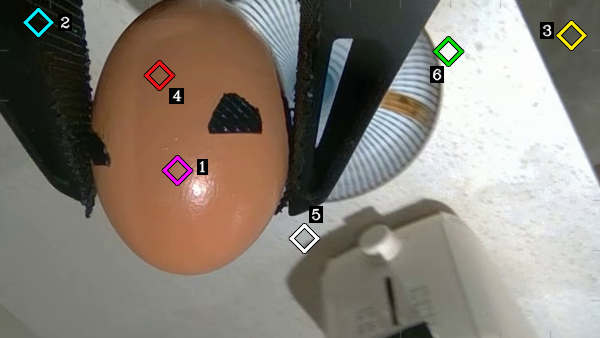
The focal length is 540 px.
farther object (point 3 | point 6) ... point 3
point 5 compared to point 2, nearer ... point 2
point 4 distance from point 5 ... 16.4 in
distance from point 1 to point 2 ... 1.3 in
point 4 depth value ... 3.7 in
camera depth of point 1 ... 3.6 in
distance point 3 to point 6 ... 38.0 in
